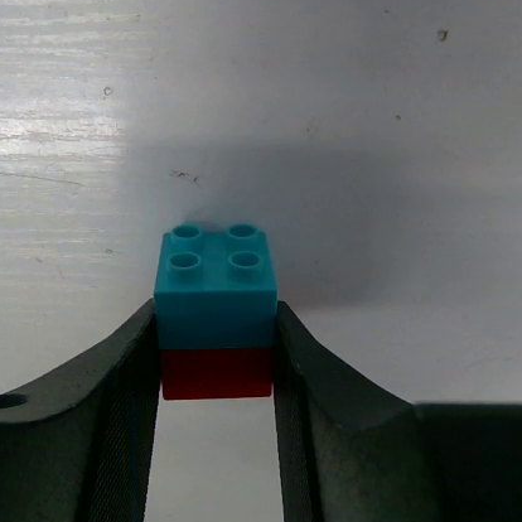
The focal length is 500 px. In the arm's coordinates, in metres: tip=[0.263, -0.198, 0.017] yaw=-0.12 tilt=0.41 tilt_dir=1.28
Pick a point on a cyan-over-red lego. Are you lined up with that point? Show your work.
Cyan-over-red lego: at (217, 286)
Where the gripper would land: (218, 310)
Gap right in the image ≈ 0.000 m
Gap up in the image ≈ 0.019 m
Image right, in the arm's axes = (cos(yaw), sin(yaw)) = (cos(-0.12), sin(-0.12)) = (0.993, -0.120)
Image up, in the arm's axes = (-sin(yaw), cos(yaw)) = (0.120, 0.993)
Move = gap right · image right + gap up · image up = 0.000 · (0.993, -0.120) + 0.019 · (0.120, 0.993) = (0.002, 0.019) m
New position = tip + move = (0.263, -0.198) + (0.002, 0.019) = (0.265, -0.179) m
Length of the move = √(0.002² + 0.019²) = 0.019 m
Lined up (within 0.02 m)? 0.019 < 0.02, so yes
